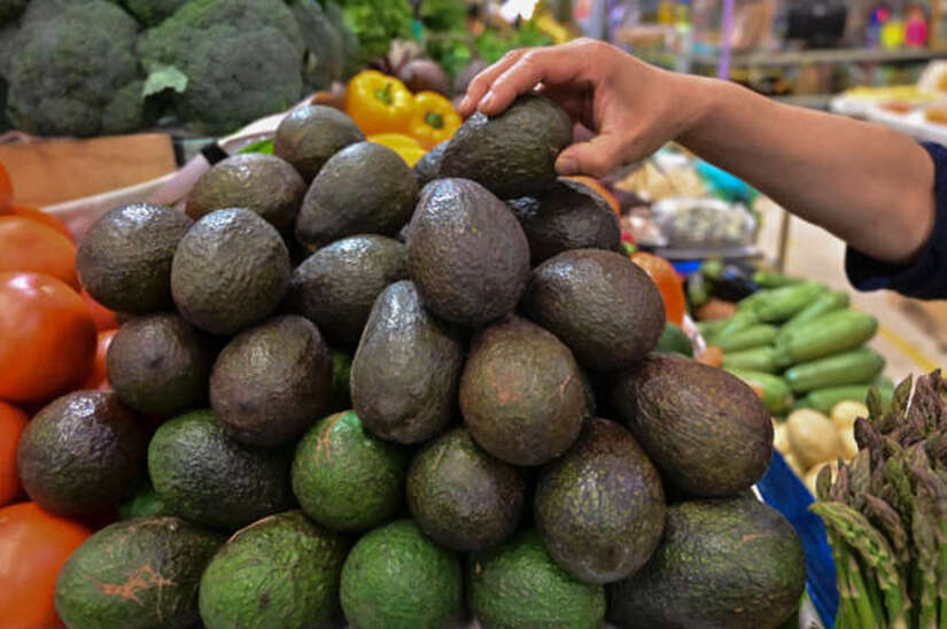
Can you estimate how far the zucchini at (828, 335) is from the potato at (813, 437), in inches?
roughly 9.1 in
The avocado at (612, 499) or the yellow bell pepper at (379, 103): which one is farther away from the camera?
the yellow bell pepper
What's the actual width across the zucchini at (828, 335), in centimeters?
roughly 4.4 cm
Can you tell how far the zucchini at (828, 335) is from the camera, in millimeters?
roughly 1131 mm
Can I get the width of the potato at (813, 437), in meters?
roughly 0.058 m
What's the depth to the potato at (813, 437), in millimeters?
roughly 937 mm
